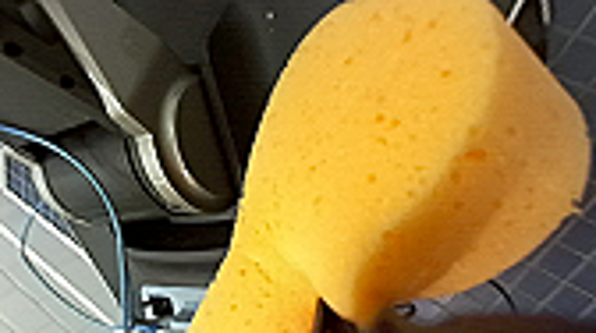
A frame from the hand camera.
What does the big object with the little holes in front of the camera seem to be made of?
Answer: It seems to be made of soft, porous sponge or foam.
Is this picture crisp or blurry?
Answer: Rather blurry and low-resolution
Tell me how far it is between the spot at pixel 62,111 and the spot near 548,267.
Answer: 69.1 centimetres.
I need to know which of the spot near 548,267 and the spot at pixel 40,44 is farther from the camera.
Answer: The spot near 548,267.
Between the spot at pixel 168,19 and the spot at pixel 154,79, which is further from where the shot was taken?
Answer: The spot at pixel 168,19.
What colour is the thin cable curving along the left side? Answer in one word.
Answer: Blue
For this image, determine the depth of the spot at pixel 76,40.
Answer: 19.0 centimetres.
